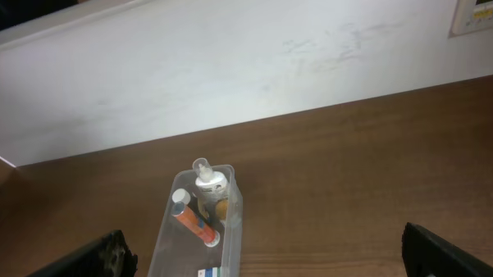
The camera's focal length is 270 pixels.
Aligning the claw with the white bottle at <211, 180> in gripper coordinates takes 3.4 in to the left and 8.2 in down.
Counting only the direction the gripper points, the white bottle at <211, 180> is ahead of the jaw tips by 14.9 in.
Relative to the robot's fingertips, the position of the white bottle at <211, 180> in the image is higher.
